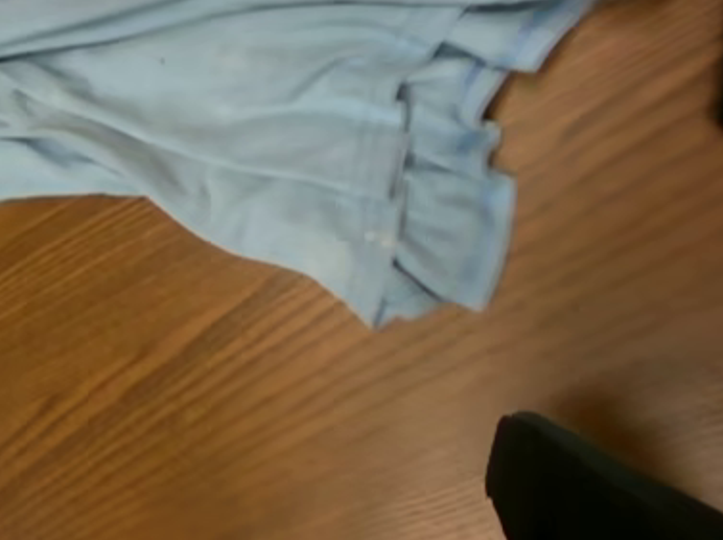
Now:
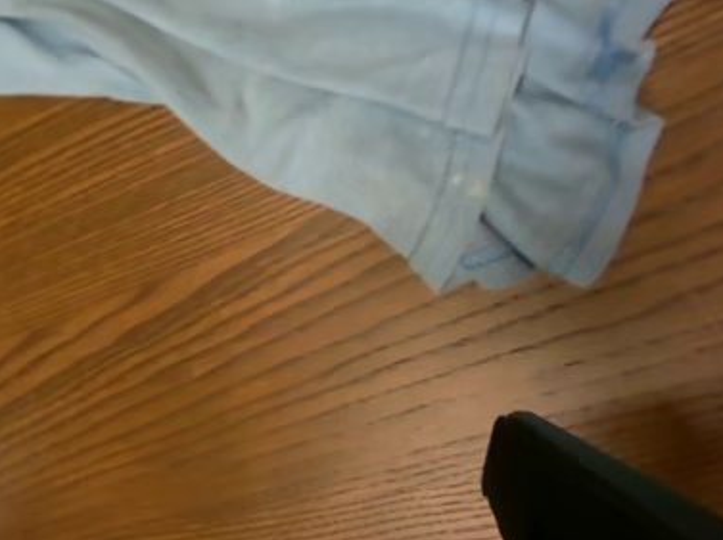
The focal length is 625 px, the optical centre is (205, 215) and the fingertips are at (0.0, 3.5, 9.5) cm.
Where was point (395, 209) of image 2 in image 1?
[330, 263]
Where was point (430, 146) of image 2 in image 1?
[347, 212]
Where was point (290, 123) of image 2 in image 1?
[242, 203]
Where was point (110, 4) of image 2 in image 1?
[100, 123]
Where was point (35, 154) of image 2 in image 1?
[47, 244]
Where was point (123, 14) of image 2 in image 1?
[111, 130]
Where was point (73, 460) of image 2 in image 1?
[90, 512]
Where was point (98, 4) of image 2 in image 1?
[91, 124]
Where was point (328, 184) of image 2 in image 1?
[277, 248]
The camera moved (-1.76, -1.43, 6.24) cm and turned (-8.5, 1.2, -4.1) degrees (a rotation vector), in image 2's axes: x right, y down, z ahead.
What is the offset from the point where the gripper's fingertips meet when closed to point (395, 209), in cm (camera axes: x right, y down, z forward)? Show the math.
In image 1: (330, 263)
Lens distortion: small
Without the rotation = (330, 263) rotated by (8.5, -1.2, 4.1) degrees = (316, 178)
Parallax in x = 316 − 395 = -79 px
Pixels from centre = 316 − 205 = 111 px
Depth = (focal length × move right − pixels from centre × move ahead) ÷ parallax = (625 × (-1.76) − 111 × 6.24) ÷ (-79) = (-1100 − 692.64) ÷ (-79) = -1792.64 ÷ (-79) = 22.7 cm
Right of the camera = (x − centre x) × depth ÷ focal length = (395 − 205) × 22.7 ÷ 625 = 6.9 cm
Down from the camera = (y − centre y) × depth ÷ focal length = (209 − 215) × 22.7 ÷ 625 = -0.2 cm
From the fingertips = (right, down, depth) − fingertips = (6.9, -0.2, 22.7) − (0.0, 3.5, 9.5) = (6.9, -3.7, 13.2) cm
Between the fingers? no
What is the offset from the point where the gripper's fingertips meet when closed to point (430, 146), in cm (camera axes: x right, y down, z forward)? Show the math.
In image 1: (347, 212)
Lens distortion: small
Without the rotation = (347, 212) rotated by (8.5, -1.2, 4.1) degrees = (338, 129)
Parallax in x = 338 − 430 = -92 px
Pixels from centre = 338 − 205 = 133 px
Depth = (focal length × move right − pixels from centre × move ahead) ÷ parallax = (625 × (-1.76) − 133 × 6.24) ÷ (-92) = (-1100 − 829.92) ÷ (-92) = -1929.92 ÷ (-92) = 21.0 cm
Right of the camera = (x − centre x) × depth ÷ focal length = (430 − 205) × 21.0 ÷ 625 = 7.6 cm
Down from the camera = (y − centre y) × depth ÷ focal length = (146 − 215) × 21.0 ÷ 625 = -2.3 cm
From the fingertips = (right, down, depth) − fingertips = (7.6, -2.3, 21.0) − (0.0, 3.5, 9.5) = (7.6, -5.8, 11.5) cm
Between the fingers? no
